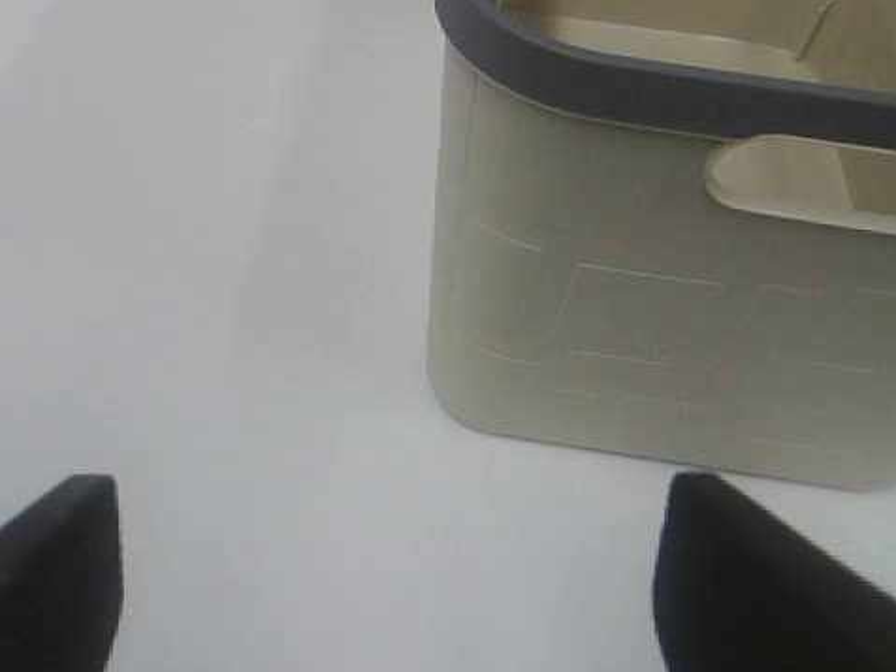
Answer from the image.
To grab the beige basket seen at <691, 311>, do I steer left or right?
Right.
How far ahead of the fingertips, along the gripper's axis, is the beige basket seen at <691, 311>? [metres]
About 0.187 metres, forward only.
